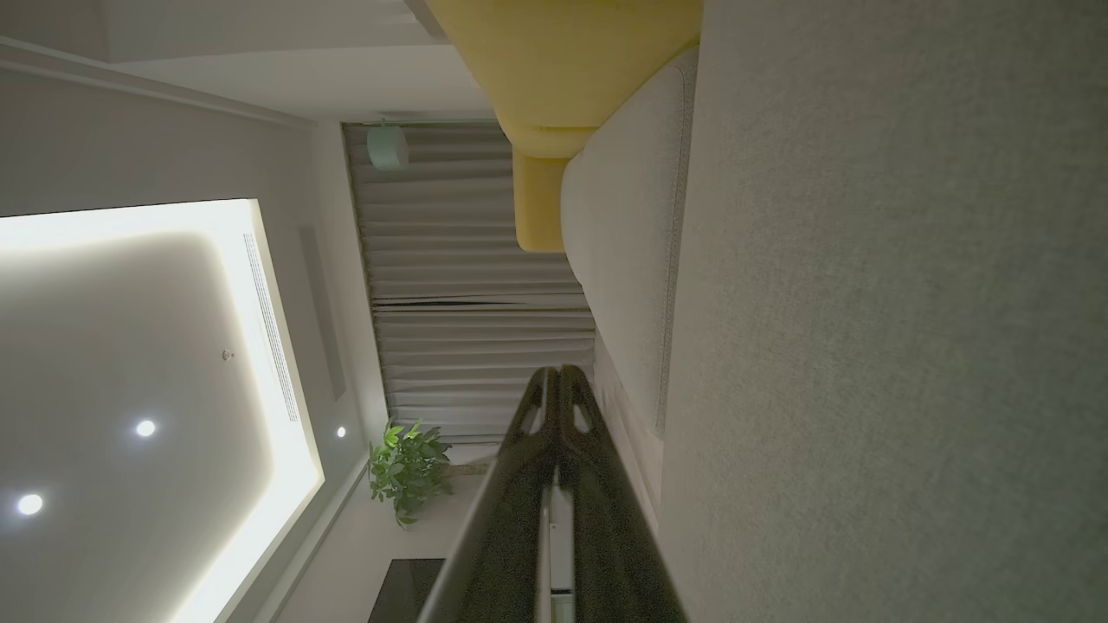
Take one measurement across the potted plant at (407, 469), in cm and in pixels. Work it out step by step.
Actual span ≈ 71.9 cm
Opposite edges: (373, 497), (442, 442)
Span in the image = √((442 - 373)² + (497 - 442)²) = 88 px
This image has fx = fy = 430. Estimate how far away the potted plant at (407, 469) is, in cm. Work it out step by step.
Distance = focal length · actual span / span in the image = 430 · 71.9 / 88 = 351.3 cm
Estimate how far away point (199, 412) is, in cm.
235.9
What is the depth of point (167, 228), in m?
2.090
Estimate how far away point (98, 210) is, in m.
1.751
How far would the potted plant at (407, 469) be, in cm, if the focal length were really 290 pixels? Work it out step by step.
Distance = focal length · actual span / span in the image = 290 · 71.9 / 88 = 236.9 cm
